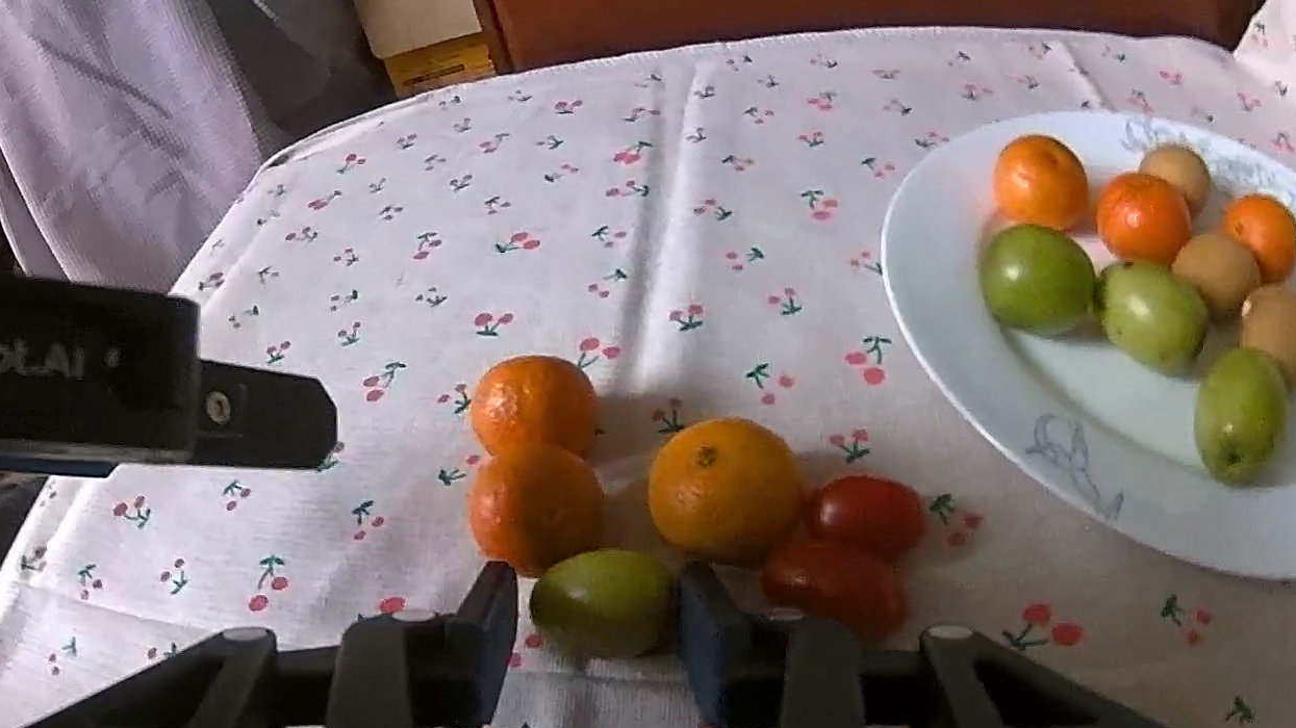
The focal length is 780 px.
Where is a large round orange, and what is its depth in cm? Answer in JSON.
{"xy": [723, 487], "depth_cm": 15.7}
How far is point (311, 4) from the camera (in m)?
0.49
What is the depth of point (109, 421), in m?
0.08
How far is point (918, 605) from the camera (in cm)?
15.0
